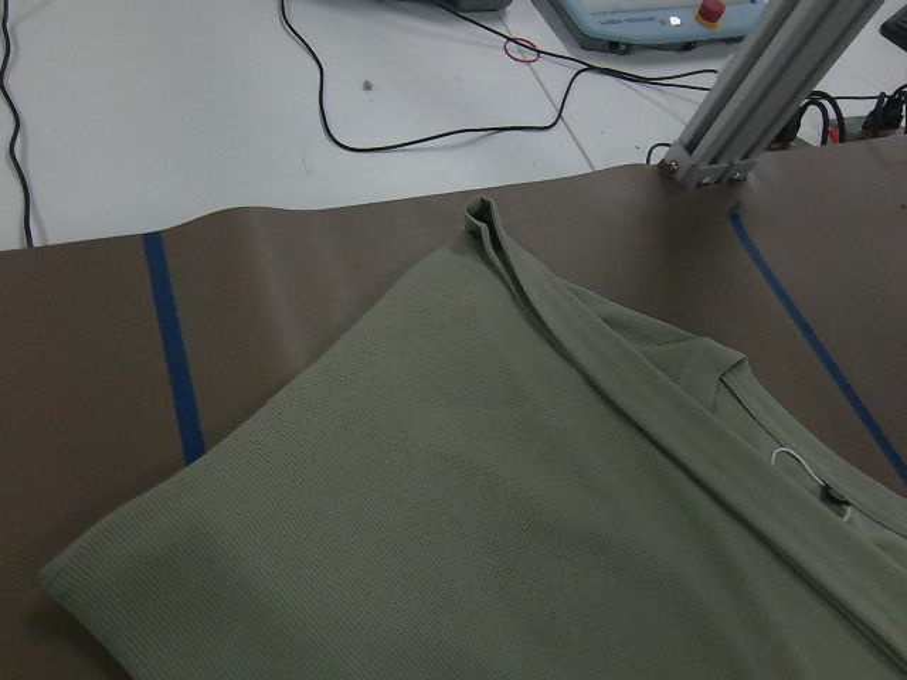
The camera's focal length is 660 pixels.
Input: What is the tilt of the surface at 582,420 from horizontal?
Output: about 3°
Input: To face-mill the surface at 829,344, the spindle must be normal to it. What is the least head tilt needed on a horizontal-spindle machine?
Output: about 90°
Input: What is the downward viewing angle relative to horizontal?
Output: about 56°
